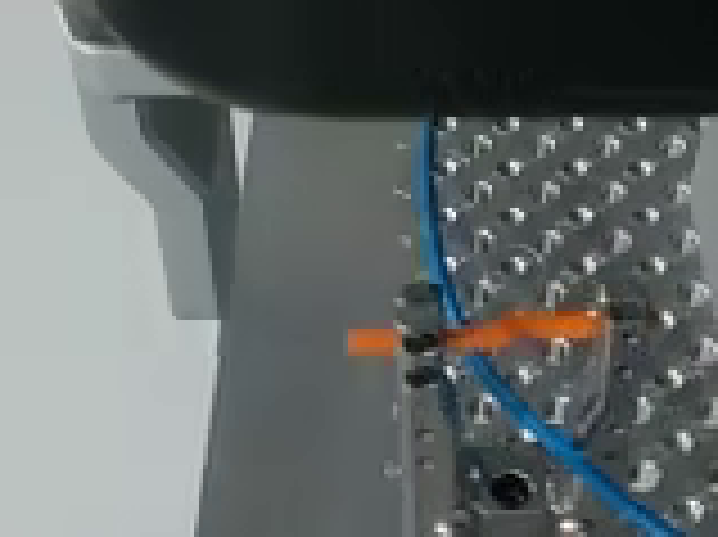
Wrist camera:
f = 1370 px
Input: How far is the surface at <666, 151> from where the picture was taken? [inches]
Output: ~16.8 in
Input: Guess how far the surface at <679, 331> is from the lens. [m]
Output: ~0.378 m
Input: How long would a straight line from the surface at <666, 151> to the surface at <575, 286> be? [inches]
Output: ~2.5 in
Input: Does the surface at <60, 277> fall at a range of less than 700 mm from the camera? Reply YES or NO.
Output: NO
